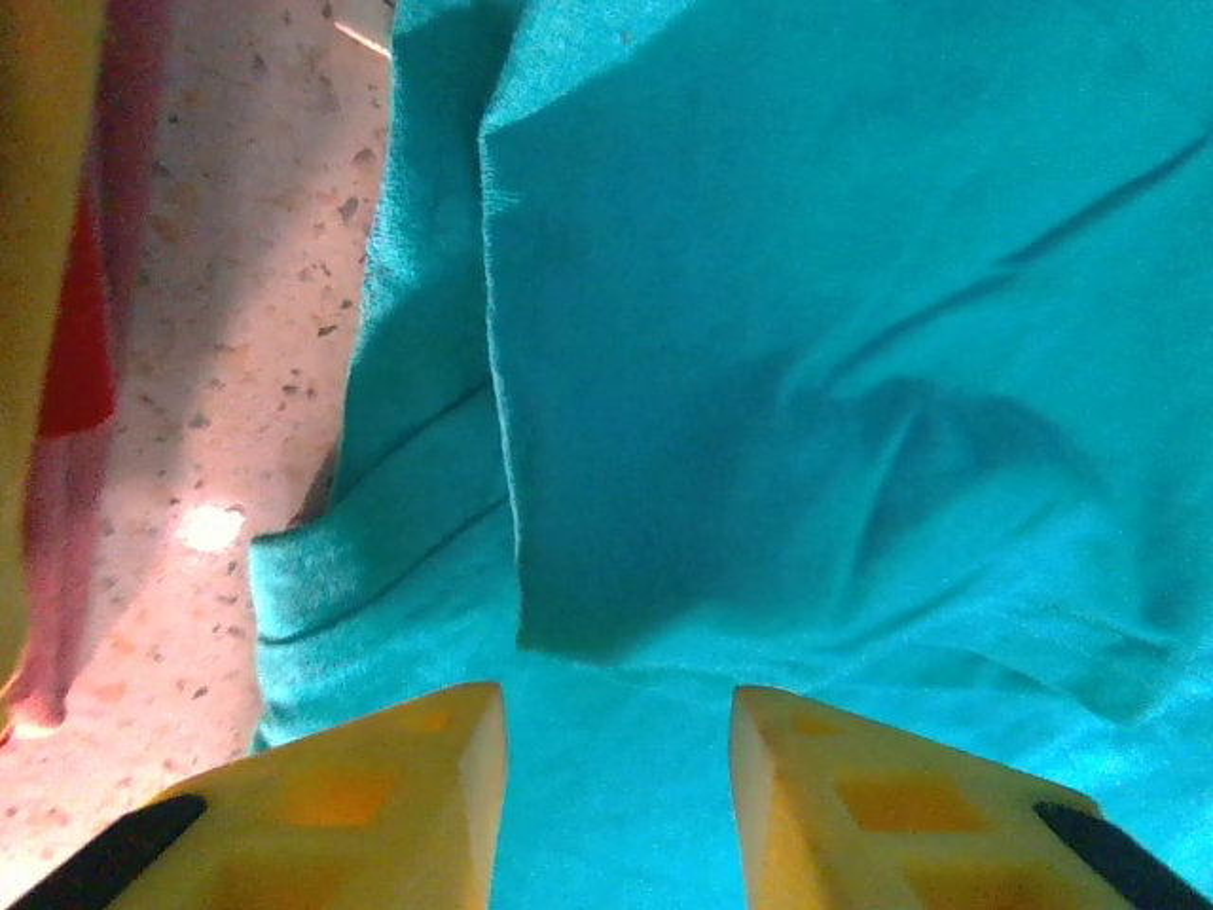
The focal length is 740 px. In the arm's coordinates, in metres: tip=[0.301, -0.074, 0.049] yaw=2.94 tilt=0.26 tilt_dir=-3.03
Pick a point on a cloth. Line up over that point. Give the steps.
Cloth: at (785, 351)
Going straight down, the gripper lands at: (583, 631)
Offset right in the picture ≈ 0.035 m
Offset up in the picture ≈ 0.038 m
Picture right, in the arm's axes = (cos(yaw), sin(yaw)) = (cos(2.94), sin(2.94)) = (-0.980, 0.200)
Picture up, in the arm's axes = (-sin(yaw), cos(yaw)) = (-0.200, -0.980)
Move = offset right · picture right + offset up · picture up = 0.035 · (-0.980, 0.200) + 0.038 · (-0.200, -0.980) = (-0.042, -0.030) m
Goal = tip + move = (0.301, -0.074) + (-0.042, -0.030) = (0.259, -0.104) m
Distance to move = √((-0.042)² + (-0.030)²) = 0.052 m
Lined up already (within 0.02 m)? 0.052 ≥ 0.02, so no
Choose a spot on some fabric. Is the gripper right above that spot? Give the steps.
Fabric: at (48, 36)
Going straight down, the gripper lands at: (583, 631)
Offset right in the picture ≈ -0.045 m
Offset up in the picture ≈ 0.076 m
Picture right, in the arm's axes = (cos(yaw), sin(yaw)) = (cos(2.94), sin(2.94)) = (-0.980, 0.200)
Picture up, in the arm's axes = (-sin(yaw), cos(yaw)) = (-0.200, -0.980)
Move = offset right · picture right + offset up · picture up = -0.045 · (-0.980, 0.200) + 0.076 · (-0.200, -0.980) = (0.029, -0.083) m
Goal = tip + move = (0.301, -0.074) + (0.029, -0.083) = (0.330, -0.157) m
Distance to move = √(0.029² + (-0.083)²) = 0.088 m
Lined up (within 0.02 m)? 0.088 ≥ 0.02, so no
